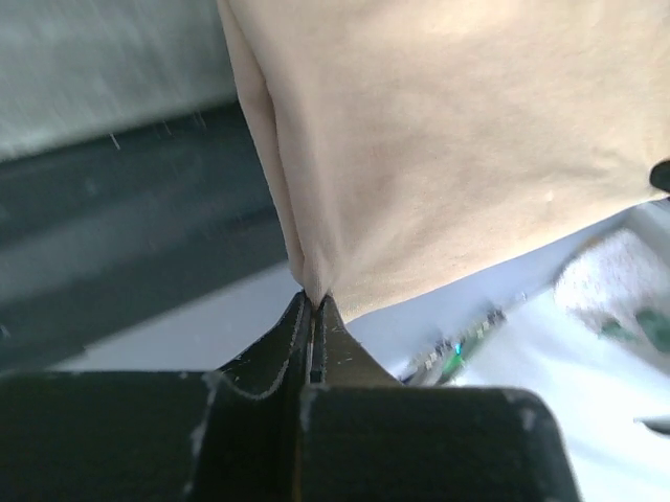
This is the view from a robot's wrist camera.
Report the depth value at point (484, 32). 7.4 in
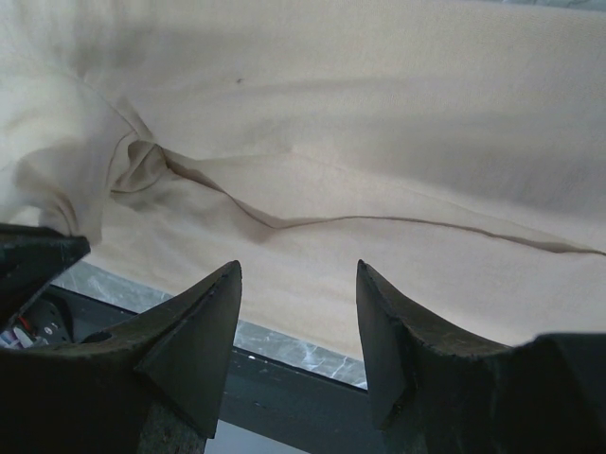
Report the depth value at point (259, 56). 7.3 in
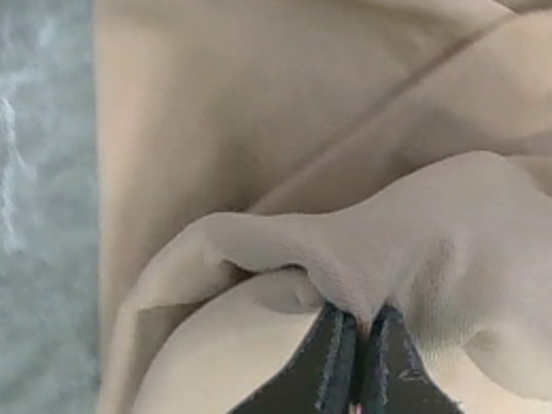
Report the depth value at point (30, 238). 9.5 in
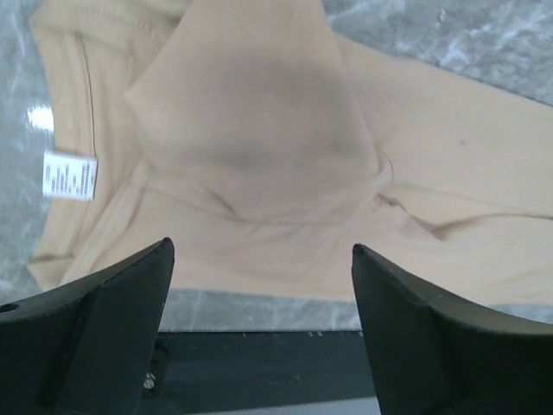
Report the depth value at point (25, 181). 9.1 in
